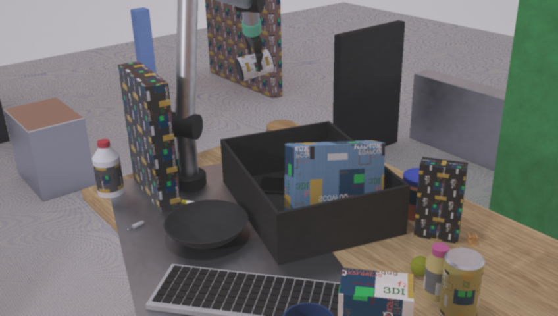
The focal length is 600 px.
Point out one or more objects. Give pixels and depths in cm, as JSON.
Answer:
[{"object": "ball", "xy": [418, 265], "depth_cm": 116.3}, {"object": "can", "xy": [461, 282], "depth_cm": 101.4}, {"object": "box", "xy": [151, 134], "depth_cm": 134.2}, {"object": "bottle", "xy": [107, 170], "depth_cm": 146.8}]

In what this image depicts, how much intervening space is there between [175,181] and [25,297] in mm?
1226

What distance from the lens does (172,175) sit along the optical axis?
1406mm

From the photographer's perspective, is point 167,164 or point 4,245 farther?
point 4,245

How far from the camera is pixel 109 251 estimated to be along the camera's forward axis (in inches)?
100.77

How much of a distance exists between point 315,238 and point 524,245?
1.456ft

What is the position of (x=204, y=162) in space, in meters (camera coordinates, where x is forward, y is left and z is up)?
(1.676, 0.205, -0.012)

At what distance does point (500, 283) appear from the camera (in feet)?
3.799

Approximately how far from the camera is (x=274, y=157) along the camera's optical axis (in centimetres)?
158.3

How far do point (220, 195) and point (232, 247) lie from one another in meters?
0.235

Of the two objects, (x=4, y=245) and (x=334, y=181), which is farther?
(x=4, y=245)

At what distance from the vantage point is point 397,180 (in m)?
1.303

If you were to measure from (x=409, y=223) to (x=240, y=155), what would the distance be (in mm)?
459

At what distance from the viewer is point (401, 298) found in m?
0.864

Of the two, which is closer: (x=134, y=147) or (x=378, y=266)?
(x=378, y=266)

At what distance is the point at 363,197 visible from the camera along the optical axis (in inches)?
48.68

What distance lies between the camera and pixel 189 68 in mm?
1434

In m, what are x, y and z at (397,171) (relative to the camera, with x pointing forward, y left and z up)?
(1.598, -0.312, -0.036)
